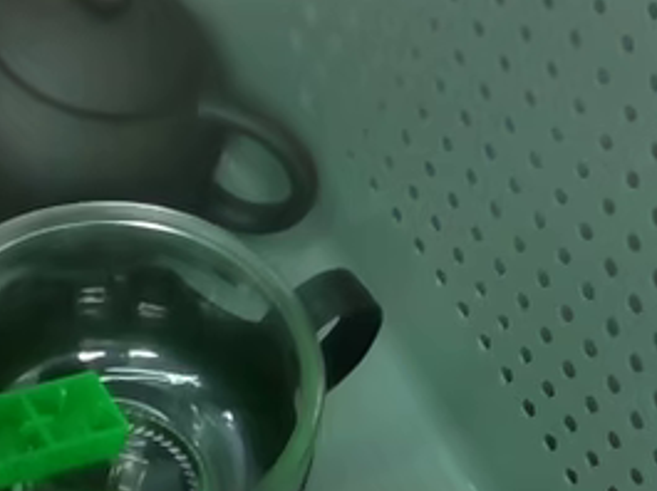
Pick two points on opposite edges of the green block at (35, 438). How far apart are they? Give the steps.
Actual size ≈ 1.8 cm
Endpoints: (22, 388), (47, 479)
Apparent size = sqrt((47 - 22)^2 + (479 - 388)^2) = 94 px
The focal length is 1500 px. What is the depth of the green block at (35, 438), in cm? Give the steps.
Depth = focal length * actual size / apparent size = 1500 * 1.8 / 94 = 28.7 cm
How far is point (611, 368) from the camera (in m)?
0.346
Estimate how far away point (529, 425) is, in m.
0.376
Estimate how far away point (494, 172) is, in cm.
35.2
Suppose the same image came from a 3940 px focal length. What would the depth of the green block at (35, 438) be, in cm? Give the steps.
Depth = focal length * actual size / apparent size = 3940 * 1.8 / 94 = 75.4 cm
